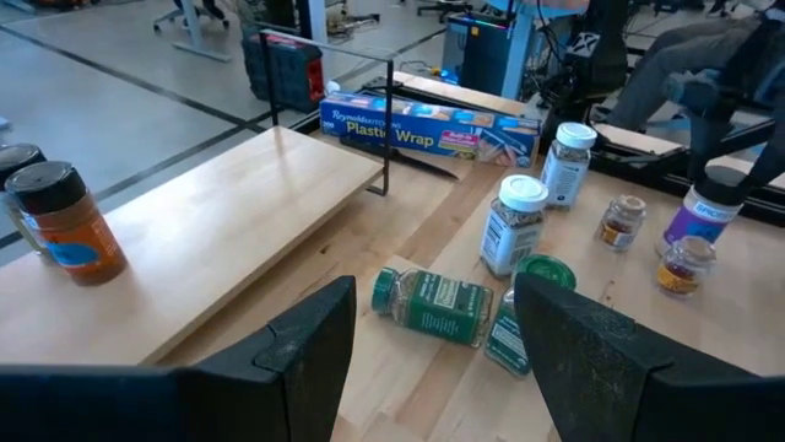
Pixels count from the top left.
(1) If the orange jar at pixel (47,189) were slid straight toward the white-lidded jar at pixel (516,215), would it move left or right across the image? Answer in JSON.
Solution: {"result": "right"}
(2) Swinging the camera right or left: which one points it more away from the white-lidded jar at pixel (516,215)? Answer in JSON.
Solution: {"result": "left"}
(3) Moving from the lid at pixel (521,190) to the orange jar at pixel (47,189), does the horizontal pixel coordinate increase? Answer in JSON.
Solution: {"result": "no"}
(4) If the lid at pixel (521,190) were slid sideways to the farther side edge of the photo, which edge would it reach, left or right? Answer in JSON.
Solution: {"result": "left"}
